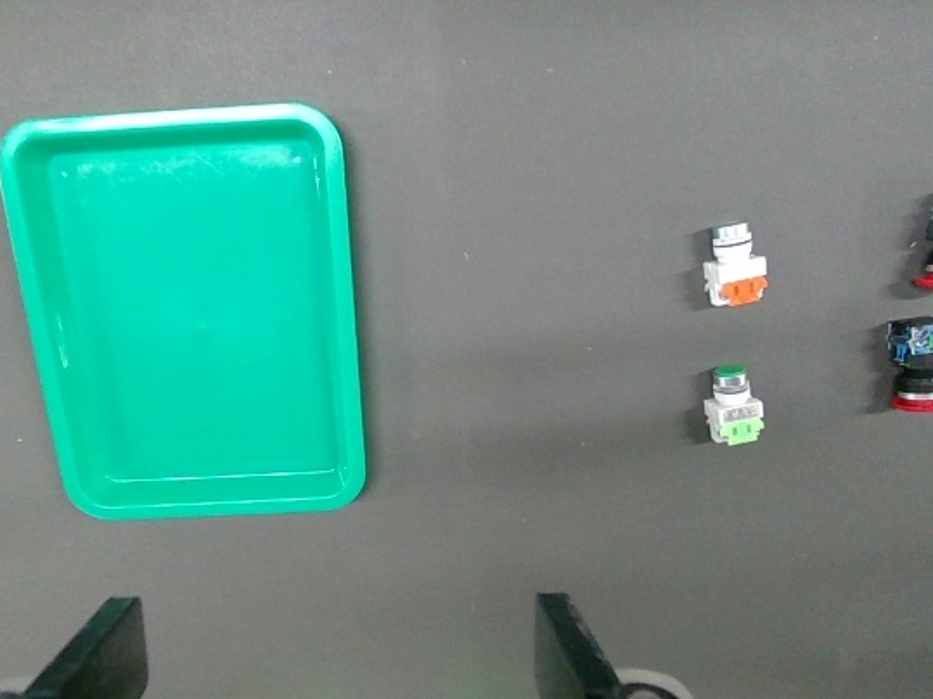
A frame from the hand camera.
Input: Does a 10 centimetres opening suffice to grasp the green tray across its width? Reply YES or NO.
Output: NO
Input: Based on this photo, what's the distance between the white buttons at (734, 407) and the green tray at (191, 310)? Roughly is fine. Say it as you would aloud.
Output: Forty-six centimetres
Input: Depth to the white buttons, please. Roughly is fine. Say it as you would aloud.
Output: Fifty-six centimetres
